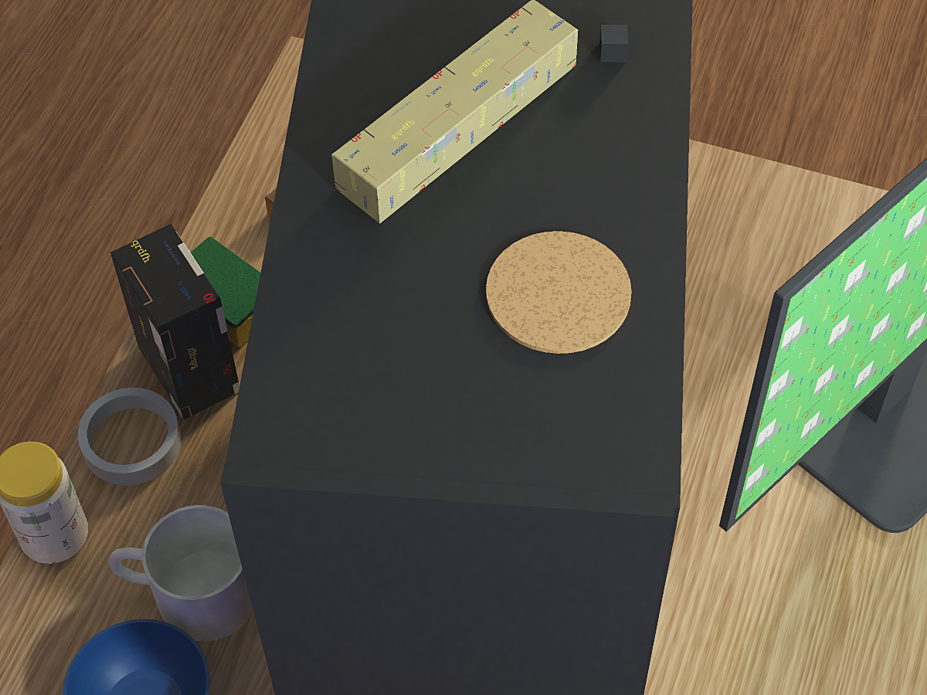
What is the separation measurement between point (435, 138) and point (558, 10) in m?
0.177

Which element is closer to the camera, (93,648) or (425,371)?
(425,371)

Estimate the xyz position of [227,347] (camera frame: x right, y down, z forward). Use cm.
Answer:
(-21.9, 0.0, 164.3)

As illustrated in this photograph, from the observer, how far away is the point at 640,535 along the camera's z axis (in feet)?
3.513

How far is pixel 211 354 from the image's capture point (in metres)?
1.636

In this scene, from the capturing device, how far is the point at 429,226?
45.98 inches

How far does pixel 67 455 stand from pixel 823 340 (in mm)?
740

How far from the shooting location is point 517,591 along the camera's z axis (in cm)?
115.0

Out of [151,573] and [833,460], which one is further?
[833,460]

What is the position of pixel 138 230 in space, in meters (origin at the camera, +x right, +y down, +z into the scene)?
(-0.531, -0.191, 2.898)

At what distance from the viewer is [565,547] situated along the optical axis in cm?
109.3

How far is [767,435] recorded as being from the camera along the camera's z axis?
137.4 cm

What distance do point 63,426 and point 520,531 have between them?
5.700ft

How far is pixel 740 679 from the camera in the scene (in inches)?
60.74

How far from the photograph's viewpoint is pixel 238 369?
1724 mm

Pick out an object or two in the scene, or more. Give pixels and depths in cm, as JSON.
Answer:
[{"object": "mug", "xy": [192, 569], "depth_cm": 160.2}]

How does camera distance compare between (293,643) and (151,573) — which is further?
(151,573)

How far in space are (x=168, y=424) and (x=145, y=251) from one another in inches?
7.15
